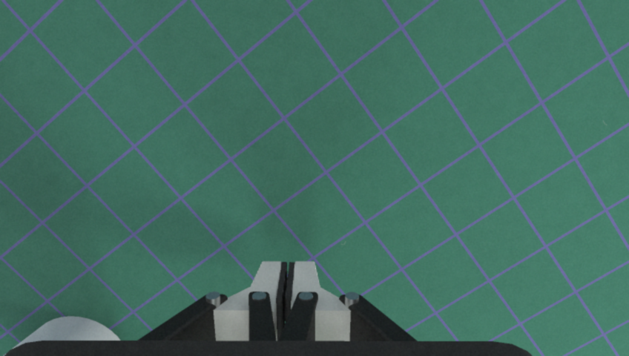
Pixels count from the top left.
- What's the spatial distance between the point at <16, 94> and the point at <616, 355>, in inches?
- 11 in
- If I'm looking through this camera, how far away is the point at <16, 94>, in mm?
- 154 mm
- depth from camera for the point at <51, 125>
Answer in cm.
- 16 cm
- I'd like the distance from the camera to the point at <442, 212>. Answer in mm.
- 165 mm
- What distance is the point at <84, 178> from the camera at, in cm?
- 16 cm
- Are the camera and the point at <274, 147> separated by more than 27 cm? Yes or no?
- no
